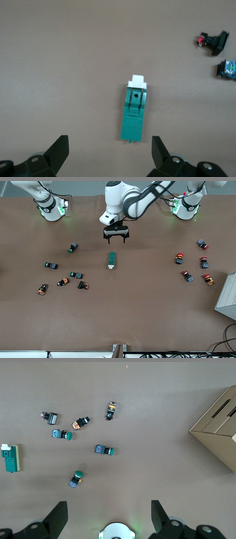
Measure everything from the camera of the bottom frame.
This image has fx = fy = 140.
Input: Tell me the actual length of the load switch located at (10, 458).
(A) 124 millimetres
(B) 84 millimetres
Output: (A) 124 millimetres
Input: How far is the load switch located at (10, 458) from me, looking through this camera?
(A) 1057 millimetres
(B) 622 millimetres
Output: (B) 622 millimetres
